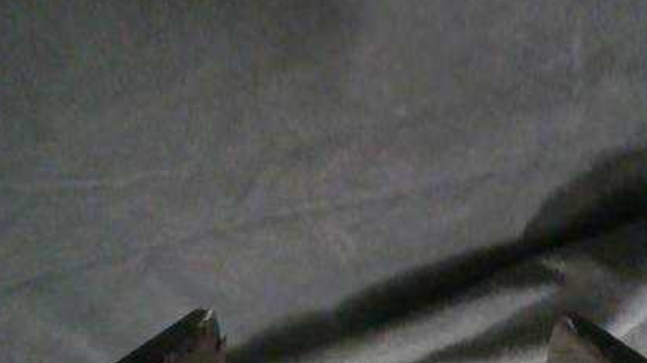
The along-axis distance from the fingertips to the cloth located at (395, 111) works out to 94 millimeters.
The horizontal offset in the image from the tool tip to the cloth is 3 millimeters right.
